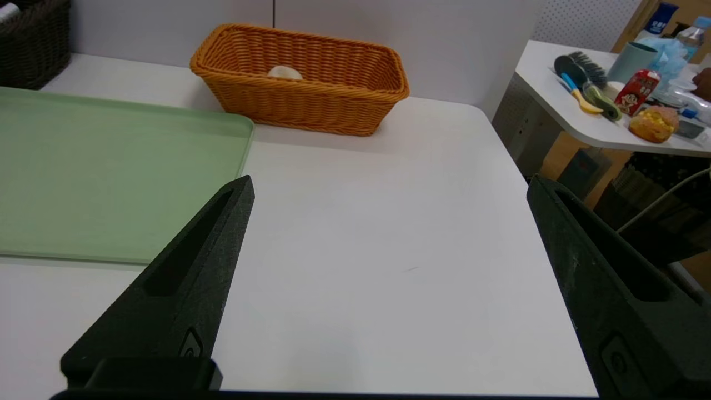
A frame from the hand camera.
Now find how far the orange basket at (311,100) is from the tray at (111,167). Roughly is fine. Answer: Measured point to point, the tray and the orange basket are 0.25 metres apart.
